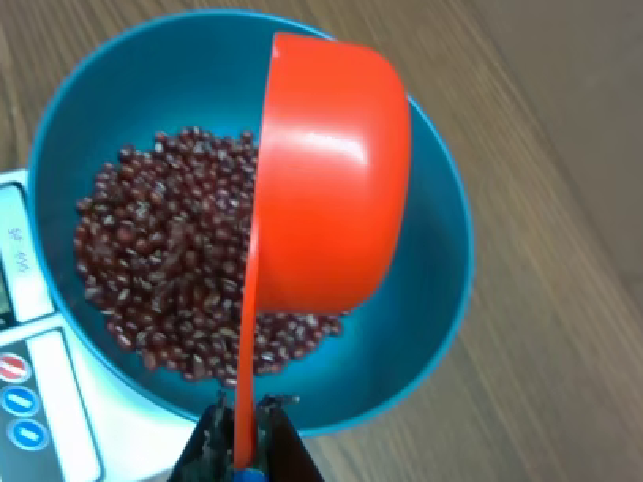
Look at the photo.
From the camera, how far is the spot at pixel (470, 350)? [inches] 12.8 inches.
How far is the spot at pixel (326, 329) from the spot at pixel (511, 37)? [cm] 32.1 centimetres.
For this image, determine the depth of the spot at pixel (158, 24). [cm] 19.2 centimetres.
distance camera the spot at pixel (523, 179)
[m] 0.401 metres.
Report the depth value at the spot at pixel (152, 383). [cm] 18.7 centimetres.
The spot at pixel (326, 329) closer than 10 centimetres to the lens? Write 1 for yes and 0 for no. 0
